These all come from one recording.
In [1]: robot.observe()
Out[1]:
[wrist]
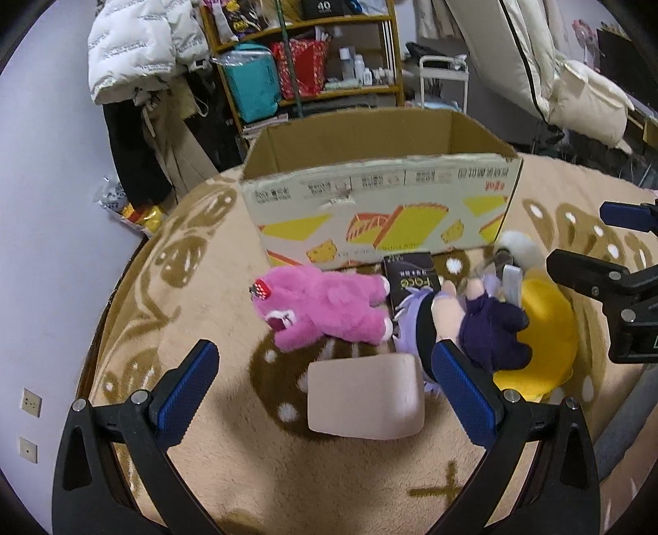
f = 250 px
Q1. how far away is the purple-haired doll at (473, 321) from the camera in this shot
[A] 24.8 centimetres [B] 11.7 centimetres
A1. [B]

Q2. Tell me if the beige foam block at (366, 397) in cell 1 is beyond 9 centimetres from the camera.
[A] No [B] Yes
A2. [B]

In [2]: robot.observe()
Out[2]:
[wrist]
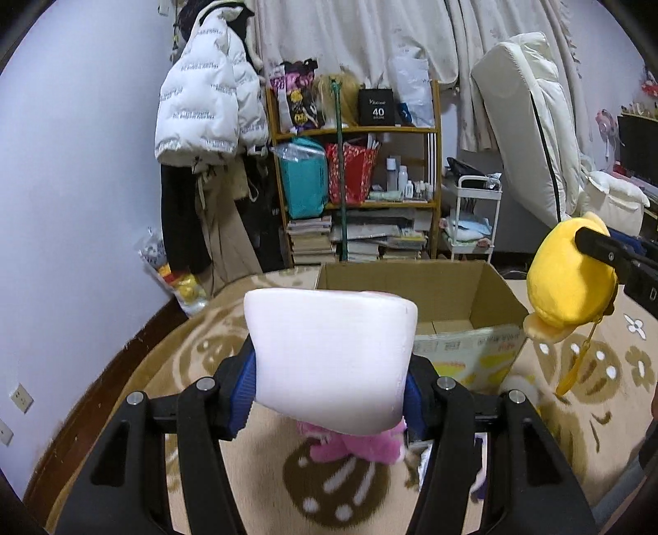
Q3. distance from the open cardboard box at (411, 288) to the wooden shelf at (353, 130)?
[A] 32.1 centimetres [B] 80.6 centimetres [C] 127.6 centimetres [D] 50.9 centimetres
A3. [B]

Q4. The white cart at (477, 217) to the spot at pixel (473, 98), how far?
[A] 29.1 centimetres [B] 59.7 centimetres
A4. [B]

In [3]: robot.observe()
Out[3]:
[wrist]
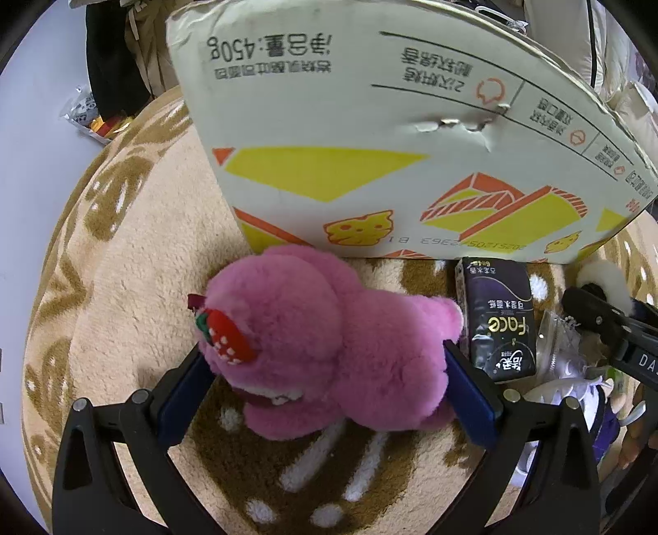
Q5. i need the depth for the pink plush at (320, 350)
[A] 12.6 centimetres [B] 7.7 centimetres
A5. [B]

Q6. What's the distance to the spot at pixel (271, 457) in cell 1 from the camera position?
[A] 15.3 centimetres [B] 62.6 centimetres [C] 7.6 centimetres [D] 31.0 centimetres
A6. [A]

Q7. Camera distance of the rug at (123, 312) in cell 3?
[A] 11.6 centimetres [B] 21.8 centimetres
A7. [A]

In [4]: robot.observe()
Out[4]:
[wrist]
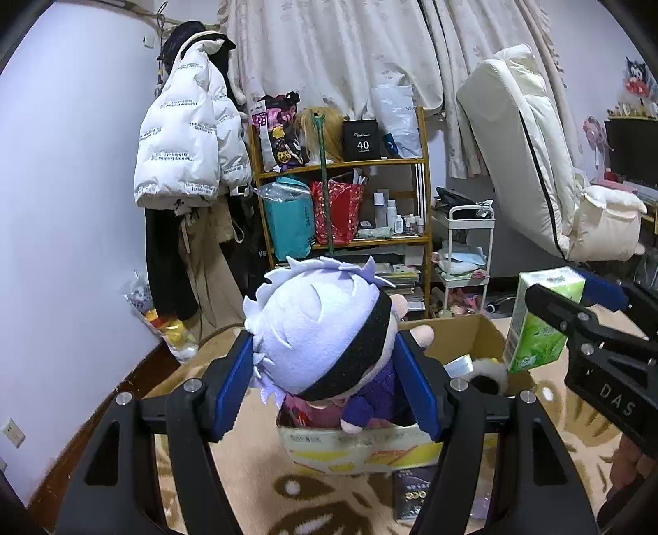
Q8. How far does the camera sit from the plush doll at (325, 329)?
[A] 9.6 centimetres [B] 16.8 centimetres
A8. [A]

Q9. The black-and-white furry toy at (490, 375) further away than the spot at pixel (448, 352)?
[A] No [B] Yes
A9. [A]

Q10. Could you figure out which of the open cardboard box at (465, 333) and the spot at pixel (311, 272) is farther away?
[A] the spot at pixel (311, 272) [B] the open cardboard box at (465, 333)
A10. [B]

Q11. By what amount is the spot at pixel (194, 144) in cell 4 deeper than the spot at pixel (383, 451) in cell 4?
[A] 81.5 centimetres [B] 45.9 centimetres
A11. [B]

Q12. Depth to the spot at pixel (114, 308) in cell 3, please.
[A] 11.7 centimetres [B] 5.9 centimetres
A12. [A]

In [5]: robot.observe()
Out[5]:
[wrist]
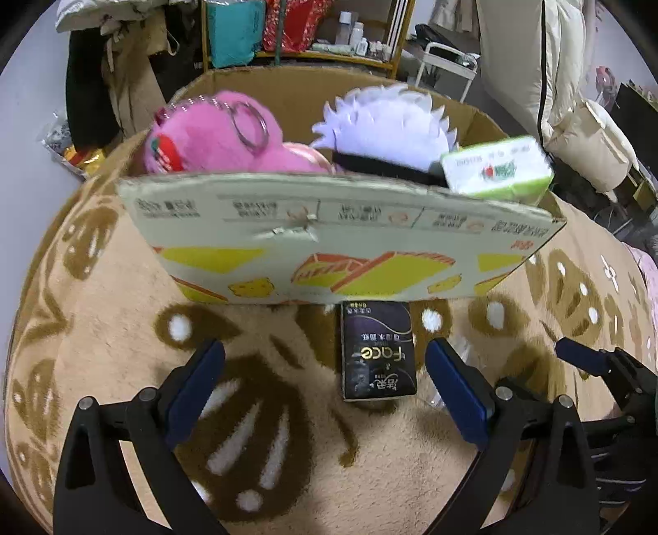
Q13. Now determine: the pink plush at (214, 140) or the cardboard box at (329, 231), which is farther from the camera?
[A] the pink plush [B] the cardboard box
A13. [B]

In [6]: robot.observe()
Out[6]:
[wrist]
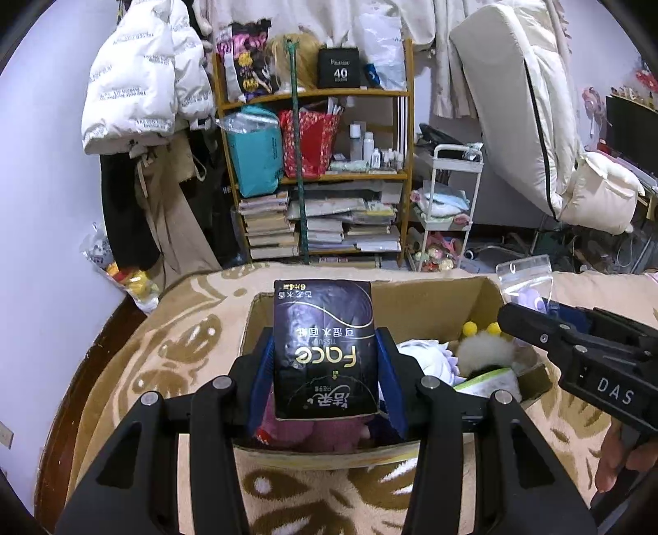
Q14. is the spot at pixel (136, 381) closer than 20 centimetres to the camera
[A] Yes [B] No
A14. [B]

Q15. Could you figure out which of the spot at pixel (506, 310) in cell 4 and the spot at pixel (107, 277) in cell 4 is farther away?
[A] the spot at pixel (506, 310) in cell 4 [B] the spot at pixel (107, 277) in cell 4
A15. [A]

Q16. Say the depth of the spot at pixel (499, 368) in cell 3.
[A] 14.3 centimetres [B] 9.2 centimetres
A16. [B]

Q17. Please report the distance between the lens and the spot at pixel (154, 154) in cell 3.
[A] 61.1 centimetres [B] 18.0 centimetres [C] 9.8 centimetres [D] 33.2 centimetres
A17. [B]

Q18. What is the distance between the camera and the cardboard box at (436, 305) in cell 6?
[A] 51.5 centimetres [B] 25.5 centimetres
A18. [B]

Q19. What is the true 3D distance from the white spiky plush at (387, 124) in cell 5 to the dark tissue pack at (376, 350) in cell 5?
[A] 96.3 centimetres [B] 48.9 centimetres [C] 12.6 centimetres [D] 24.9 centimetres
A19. [C]

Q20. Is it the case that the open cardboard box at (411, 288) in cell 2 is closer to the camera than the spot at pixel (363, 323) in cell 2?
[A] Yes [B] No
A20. [B]

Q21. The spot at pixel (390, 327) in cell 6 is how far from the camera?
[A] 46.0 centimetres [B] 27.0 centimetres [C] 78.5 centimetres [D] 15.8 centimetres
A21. [B]

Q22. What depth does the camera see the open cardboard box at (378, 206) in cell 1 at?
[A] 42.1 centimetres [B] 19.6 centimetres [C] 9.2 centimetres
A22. [B]

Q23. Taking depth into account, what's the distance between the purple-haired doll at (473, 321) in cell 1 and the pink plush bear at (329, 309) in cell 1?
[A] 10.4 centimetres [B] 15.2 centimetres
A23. [A]

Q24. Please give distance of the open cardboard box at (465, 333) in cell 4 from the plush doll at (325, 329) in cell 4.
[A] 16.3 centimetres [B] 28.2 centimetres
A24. [B]

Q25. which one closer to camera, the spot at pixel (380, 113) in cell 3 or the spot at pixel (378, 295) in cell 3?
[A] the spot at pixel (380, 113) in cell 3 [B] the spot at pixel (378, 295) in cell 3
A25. [A]

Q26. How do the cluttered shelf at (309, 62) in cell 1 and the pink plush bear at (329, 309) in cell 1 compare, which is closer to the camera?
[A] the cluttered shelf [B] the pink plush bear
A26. [B]

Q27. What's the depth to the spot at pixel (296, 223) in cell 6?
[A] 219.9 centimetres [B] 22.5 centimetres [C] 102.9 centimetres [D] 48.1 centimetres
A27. [C]

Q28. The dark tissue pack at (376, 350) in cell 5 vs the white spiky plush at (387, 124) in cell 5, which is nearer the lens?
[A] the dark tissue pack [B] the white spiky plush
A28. [B]

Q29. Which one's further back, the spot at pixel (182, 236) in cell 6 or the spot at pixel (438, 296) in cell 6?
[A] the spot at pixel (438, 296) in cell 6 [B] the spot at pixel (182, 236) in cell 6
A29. [B]

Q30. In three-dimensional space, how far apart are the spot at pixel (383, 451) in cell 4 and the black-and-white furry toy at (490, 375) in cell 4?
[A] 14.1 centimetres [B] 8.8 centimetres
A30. [A]

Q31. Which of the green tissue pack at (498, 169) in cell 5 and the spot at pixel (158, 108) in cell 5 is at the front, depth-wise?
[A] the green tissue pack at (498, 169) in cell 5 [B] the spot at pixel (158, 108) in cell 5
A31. [A]

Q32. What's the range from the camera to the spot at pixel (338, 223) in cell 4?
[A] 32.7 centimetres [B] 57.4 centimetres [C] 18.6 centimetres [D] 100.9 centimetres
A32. [D]

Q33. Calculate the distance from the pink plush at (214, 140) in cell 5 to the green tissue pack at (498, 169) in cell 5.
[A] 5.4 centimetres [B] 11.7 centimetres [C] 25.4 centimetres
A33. [B]

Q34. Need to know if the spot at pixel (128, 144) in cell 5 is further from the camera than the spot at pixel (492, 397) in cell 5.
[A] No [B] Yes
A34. [B]

